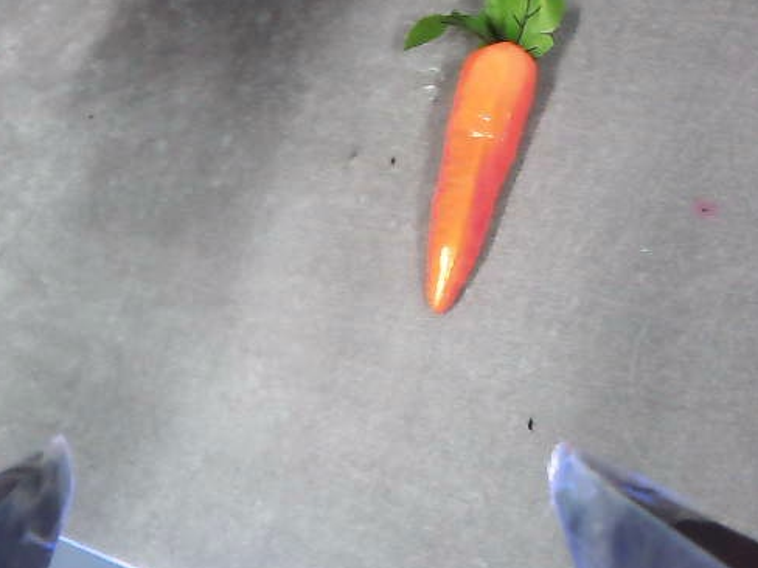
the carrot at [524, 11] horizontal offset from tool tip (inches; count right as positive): +4
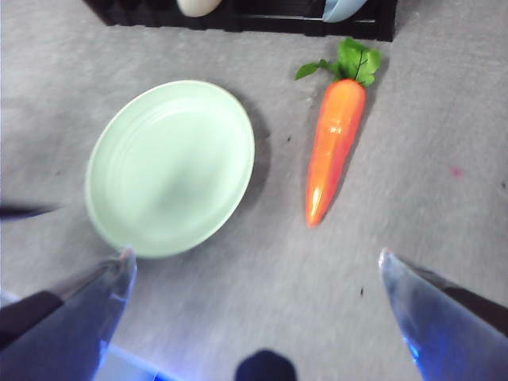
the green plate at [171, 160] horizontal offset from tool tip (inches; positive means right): -4
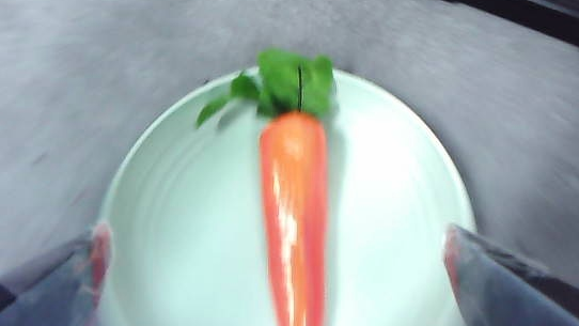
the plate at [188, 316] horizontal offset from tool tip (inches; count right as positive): -2
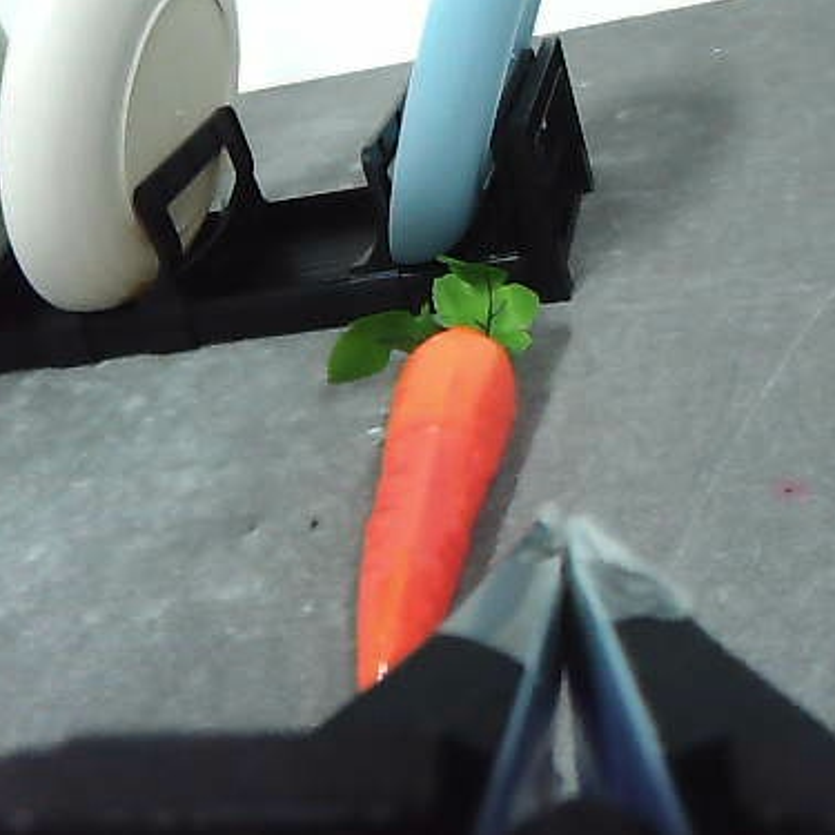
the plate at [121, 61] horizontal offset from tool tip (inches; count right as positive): -7
